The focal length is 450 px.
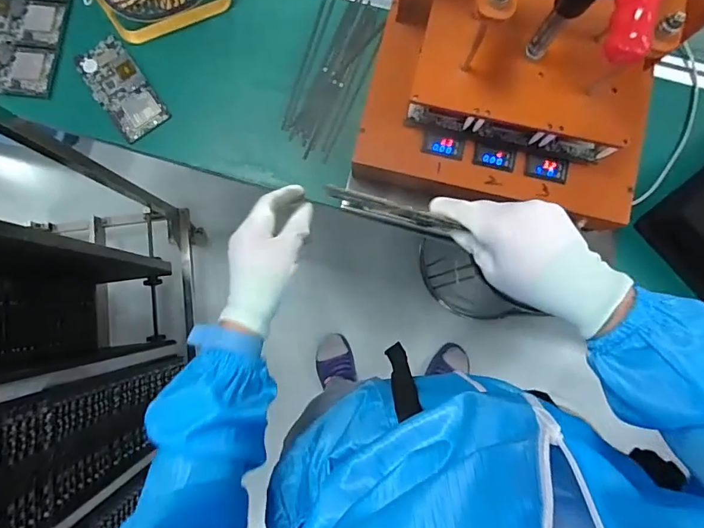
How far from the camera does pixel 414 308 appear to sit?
1.347m

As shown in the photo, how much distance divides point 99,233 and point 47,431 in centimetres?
73.2

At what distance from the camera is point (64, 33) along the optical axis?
625 mm

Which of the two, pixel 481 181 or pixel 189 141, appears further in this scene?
pixel 189 141

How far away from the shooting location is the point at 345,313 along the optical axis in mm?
1324

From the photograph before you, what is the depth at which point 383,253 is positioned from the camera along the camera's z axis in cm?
132.4

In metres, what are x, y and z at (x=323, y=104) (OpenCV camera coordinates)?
(-0.041, -0.223, 0.616)

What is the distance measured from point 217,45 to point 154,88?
111mm

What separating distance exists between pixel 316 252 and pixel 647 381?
3.267 feet

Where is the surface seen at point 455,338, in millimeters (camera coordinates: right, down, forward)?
(291, 208, 1330)

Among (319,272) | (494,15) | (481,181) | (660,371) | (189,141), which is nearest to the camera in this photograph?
(660,371)

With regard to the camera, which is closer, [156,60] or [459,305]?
[156,60]

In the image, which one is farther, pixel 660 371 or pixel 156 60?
pixel 156 60

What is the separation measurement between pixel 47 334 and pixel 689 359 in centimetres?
99.6

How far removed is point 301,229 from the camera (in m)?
0.456

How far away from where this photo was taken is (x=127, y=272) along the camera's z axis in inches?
41.68

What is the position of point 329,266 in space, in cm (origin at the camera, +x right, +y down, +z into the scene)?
(-6.6, 0.3, 129.2)

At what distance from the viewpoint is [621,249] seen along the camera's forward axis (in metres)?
0.627

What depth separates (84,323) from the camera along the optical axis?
960 mm

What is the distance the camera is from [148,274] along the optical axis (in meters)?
1.103

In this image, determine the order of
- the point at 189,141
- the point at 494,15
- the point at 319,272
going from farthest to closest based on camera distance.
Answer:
the point at 319,272
the point at 189,141
the point at 494,15

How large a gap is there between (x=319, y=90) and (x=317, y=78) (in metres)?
0.018

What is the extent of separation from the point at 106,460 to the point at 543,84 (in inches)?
32.89
